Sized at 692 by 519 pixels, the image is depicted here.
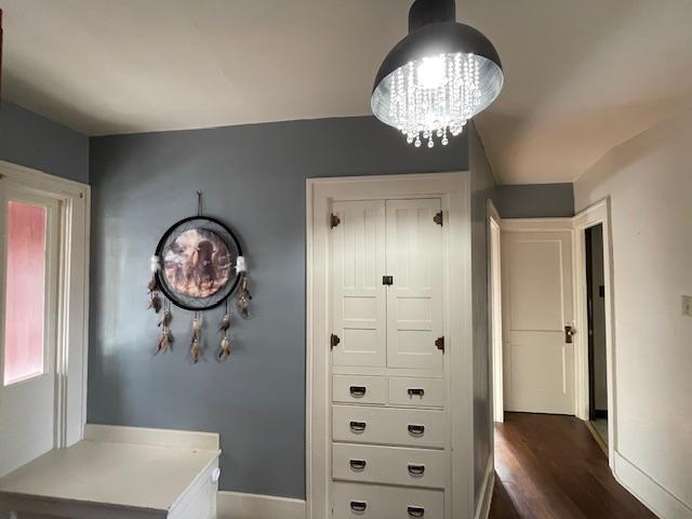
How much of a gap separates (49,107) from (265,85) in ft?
4.19

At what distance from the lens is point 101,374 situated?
223 centimetres

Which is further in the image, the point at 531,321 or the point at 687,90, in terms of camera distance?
the point at 531,321

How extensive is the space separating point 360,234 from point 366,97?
2.39ft

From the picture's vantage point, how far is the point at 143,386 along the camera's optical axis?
217 centimetres

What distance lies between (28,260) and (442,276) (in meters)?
2.40

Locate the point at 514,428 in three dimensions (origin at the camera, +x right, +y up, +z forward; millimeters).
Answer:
(1594, -1604, 3236)

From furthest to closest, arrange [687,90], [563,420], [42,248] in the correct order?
[563,420]
[42,248]
[687,90]

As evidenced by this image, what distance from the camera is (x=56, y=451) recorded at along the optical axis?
81.2 inches

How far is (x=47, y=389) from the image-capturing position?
2055 mm

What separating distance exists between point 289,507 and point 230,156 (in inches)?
83.3

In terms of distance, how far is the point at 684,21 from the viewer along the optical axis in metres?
1.25

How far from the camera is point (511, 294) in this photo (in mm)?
3613

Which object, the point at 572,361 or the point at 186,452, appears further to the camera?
the point at 572,361

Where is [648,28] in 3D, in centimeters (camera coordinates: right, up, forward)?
(114, 87, 129)

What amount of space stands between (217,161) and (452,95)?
5.22 feet

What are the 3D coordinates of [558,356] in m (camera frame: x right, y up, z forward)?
(2.18, -0.99, 3.51)

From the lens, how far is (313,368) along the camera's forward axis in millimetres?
1979

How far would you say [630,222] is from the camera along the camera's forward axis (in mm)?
2352

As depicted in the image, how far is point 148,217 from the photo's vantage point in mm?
2211

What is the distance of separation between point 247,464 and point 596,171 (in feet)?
11.3

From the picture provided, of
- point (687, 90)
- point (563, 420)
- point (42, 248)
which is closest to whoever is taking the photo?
point (687, 90)

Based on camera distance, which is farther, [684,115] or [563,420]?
[563,420]
